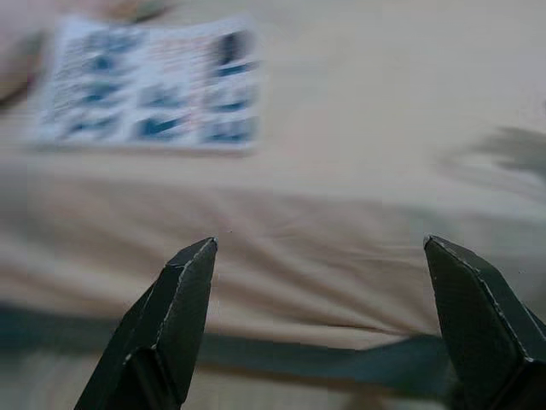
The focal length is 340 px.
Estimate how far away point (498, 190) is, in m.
0.286
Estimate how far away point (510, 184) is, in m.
0.294
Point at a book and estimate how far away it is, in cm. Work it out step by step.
Pixel: (146, 85)
Endpoints: (40, 78), (260, 84)
Apparent size = √((260 − 40)² + (84 − 78)²) = 220 px
Real size ≈ 22.0 cm
Distance = focal length × real size ÷ apparent size = 340 × 22.0 ÷ 220 = 34.0 cm
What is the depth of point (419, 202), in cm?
27.2
